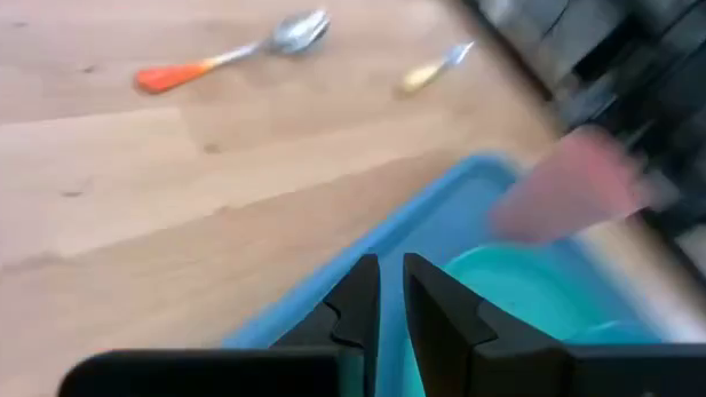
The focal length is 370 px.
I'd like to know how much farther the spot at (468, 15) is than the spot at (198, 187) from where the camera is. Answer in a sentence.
The camera's distance to the spot at (468, 15) is greater than its distance to the spot at (198, 187) by 42.8 centimeters.
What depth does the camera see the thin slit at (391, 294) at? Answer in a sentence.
The estimated depth of the thin slit at (391, 294) from the camera is 28.0 centimeters.
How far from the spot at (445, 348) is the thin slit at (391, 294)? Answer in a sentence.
The thin slit at (391, 294) and the spot at (445, 348) sit about 21.4 centimeters from each other.
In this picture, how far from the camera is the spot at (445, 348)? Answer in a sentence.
The depth of the spot at (445, 348) is 7.1 centimeters.
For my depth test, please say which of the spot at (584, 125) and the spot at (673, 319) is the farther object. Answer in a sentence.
Of the two, the spot at (584, 125) and the spot at (673, 319), the farther is the spot at (584, 125).
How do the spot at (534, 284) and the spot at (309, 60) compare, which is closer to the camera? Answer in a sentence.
Between the spot at (534, 284) and the spot at (309, 60), the one closer to the camera is the spot at (534, 284).
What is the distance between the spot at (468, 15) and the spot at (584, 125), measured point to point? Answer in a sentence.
The distance from the spot at (468, 15) to the spot at (584, 125) is 28.8 centimeters.
